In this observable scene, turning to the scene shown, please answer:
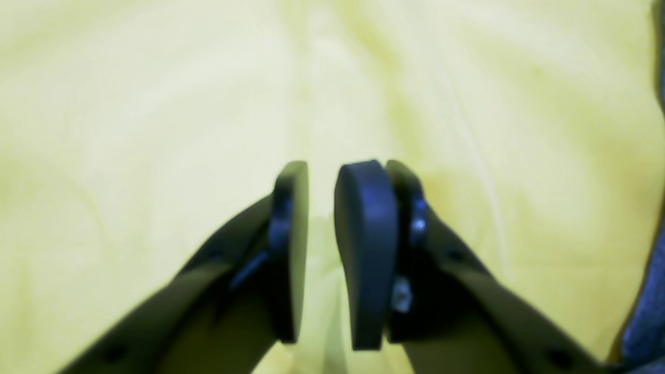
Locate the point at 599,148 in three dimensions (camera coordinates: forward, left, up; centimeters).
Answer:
(15.9, -10.3, 1.5)

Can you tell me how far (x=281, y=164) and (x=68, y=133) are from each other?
83mm

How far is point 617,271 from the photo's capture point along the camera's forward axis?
158 millimetres

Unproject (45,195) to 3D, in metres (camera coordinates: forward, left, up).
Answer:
(0.165, 0.111, -0.003)

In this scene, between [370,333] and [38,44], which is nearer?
[370,333]

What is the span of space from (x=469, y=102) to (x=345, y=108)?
0.048 m

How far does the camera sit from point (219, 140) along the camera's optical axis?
0.540ft

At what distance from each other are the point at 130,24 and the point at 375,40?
93mm

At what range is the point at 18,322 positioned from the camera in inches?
6.41

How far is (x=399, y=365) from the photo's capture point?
15.6cm

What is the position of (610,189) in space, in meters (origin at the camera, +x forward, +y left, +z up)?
(0.159, -0.108, -0.001)

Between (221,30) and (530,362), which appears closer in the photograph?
(530,362)

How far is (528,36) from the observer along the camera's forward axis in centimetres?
16.2

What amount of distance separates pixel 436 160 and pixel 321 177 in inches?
1.77

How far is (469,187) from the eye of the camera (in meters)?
0.160

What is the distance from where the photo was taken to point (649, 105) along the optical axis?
0.521ft

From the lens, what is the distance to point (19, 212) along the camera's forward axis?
6.49 inches

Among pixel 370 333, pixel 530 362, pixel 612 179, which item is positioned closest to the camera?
pixel 530 362

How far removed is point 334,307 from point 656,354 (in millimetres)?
129

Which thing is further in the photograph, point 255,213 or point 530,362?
point 255,213

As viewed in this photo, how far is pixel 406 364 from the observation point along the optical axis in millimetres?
156

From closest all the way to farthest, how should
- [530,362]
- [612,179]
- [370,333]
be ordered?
1. [530,362]
2. [370,333]
3. [612,179]

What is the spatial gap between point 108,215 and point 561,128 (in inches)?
7.01
